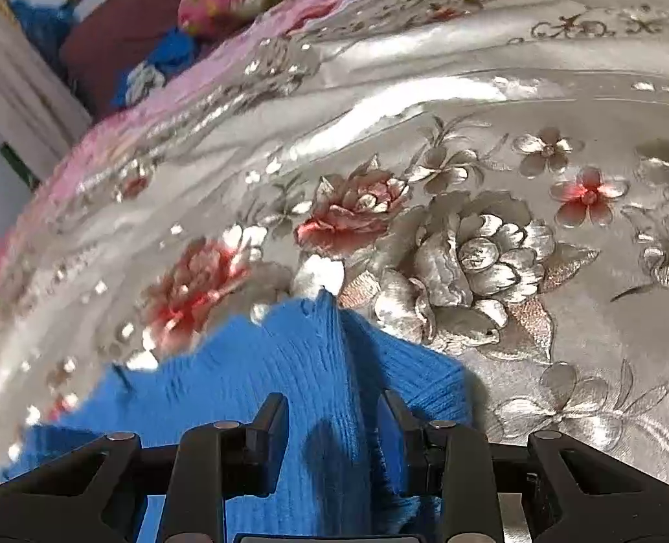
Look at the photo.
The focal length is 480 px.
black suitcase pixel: not found
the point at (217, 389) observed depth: 21.4cm
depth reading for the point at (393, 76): 38.8cm
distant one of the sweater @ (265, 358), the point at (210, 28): the point at (210, 28)
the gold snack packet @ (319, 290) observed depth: no gold snack packet in view
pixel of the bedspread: (654, 358)
